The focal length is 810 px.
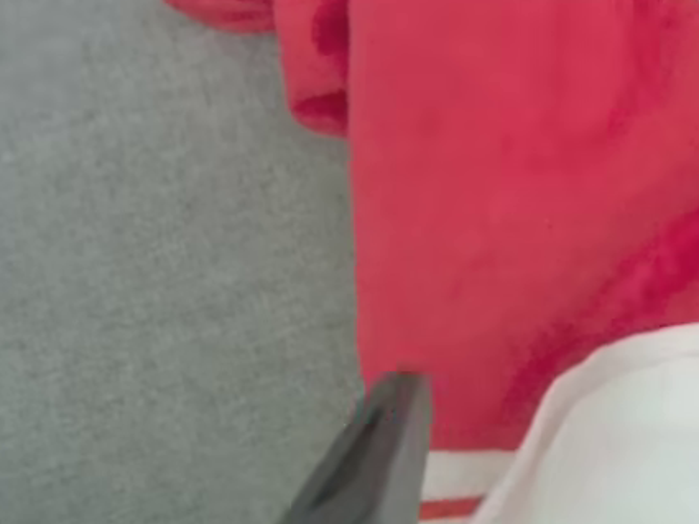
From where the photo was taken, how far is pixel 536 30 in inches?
5.52

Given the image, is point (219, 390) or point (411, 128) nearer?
point (411, 128)

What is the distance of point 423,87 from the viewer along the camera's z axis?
0.143 m

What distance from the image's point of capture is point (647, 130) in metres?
0.141

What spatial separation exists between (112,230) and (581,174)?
113mm

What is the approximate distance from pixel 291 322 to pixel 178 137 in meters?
0.051

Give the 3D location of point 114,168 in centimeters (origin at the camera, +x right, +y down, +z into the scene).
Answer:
(-5.2, -2.2, 20.9)

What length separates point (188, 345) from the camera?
0.200 m

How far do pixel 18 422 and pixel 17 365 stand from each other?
1.3 cm

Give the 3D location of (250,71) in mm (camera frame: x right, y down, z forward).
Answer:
(-22, -45, 204)

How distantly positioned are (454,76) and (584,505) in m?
0.090

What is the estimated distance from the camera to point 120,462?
0.201 meters

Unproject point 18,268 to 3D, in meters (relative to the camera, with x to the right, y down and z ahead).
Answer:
(-0.072, 0.001, 0.211)

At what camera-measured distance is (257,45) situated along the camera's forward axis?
0.667ft

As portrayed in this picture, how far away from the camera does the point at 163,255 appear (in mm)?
204

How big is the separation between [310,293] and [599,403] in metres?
0.072

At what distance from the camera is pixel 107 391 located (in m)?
0.203

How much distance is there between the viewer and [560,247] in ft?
0.474
